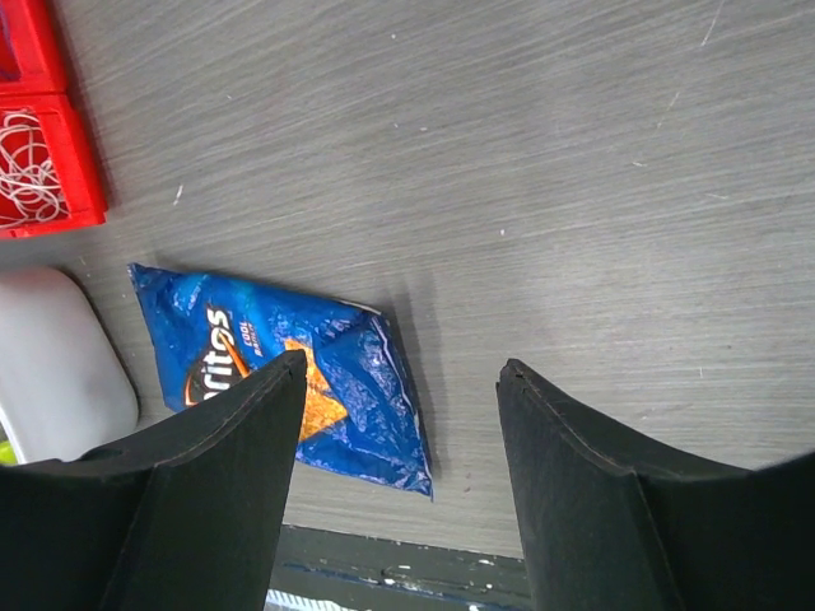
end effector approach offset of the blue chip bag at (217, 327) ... 20.0 centimeters.
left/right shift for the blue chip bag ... 17.9 centimeters left.
